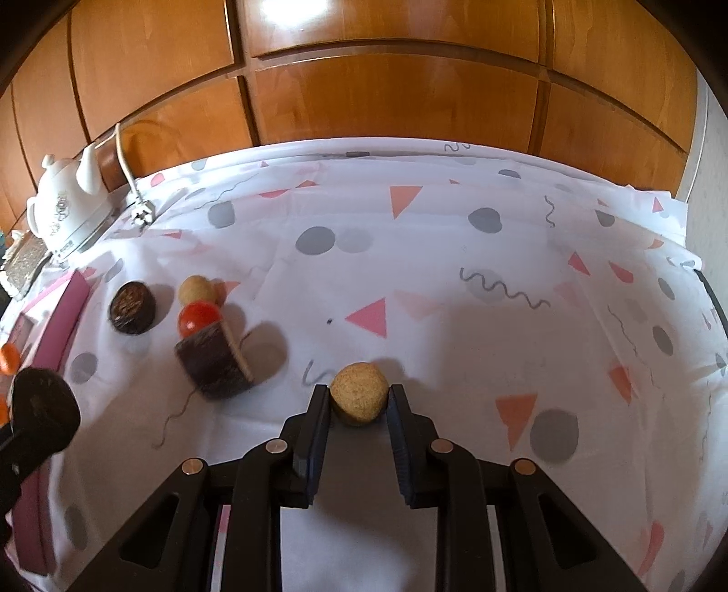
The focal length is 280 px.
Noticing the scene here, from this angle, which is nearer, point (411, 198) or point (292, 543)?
point (292, 543)

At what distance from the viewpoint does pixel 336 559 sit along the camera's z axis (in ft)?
0.266

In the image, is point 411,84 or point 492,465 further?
point 411,84

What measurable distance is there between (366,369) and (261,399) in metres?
0.057

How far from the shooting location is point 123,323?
0.145 meters

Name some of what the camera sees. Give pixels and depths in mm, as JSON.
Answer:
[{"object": "patterned cloth", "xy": [455, 283], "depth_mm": 175}, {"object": "small tan round fruit", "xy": [360, 399], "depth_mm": 109}]

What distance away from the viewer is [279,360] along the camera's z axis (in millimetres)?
145

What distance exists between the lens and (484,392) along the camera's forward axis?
0.414 ft

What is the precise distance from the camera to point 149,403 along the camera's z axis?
12.5cm

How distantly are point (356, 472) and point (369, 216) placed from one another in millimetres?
185

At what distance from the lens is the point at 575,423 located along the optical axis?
106 mm

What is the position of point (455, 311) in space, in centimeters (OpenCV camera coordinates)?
(5.9, -0.4, 16.1)

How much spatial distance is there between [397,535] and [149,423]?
0.138 metres

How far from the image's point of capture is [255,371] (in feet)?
0.463

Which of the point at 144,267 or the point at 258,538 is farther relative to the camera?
the point at 144,267

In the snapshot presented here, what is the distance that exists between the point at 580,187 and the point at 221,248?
0.431m

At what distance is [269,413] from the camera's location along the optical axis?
126 mm

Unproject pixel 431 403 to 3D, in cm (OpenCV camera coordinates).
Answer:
(3.5, 4.0, 12.6)
